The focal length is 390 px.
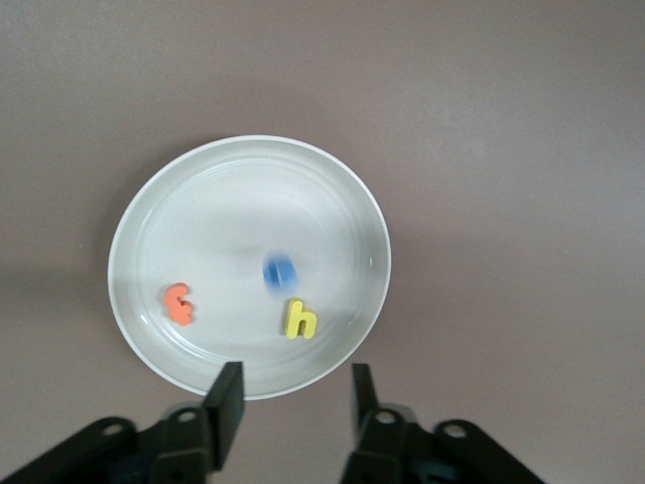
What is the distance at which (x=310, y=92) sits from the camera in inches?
10.87

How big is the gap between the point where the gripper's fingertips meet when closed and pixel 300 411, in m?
0.203

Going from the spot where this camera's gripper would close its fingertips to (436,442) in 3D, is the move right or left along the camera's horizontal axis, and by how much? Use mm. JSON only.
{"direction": "right", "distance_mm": 41}

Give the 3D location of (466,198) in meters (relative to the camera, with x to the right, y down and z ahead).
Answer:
(0.121, -0.039, 0.334)

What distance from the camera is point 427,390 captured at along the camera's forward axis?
0.379m

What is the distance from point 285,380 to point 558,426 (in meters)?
0.347

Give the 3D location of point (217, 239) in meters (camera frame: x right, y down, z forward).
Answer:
(-0.078, -0.003, 0.280)

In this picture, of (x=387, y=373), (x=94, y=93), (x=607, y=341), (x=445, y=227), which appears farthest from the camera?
(x=607, y=341)

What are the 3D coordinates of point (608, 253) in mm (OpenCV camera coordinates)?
(293, 10, 399)

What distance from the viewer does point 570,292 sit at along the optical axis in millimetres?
399

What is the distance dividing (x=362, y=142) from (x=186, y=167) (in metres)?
0.129

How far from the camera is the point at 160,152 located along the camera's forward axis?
0.259 metres

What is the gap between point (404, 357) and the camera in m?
0.361

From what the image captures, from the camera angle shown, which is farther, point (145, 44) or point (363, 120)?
point (363, 120)

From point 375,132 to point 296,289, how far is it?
13.6 centimetres

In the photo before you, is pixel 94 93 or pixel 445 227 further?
pixel 445 227

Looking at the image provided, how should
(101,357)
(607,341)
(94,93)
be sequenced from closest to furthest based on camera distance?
(94,93)
(101,357)
(607,341)

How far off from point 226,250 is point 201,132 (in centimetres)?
8.4

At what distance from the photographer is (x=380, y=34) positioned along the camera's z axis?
0.914 feet

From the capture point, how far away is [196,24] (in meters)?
0.246

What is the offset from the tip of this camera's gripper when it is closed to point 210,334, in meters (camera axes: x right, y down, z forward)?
(-0.077, 0.010, 0.134)

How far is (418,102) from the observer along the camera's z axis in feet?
0.984

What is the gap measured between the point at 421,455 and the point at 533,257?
322 mm

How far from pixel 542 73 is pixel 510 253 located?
0.157 metres

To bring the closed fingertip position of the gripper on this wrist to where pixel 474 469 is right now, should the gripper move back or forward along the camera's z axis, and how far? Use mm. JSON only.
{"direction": "back", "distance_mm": 70}

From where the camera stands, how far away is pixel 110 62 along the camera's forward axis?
23.8 cm

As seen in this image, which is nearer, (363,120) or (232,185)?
(232,185)
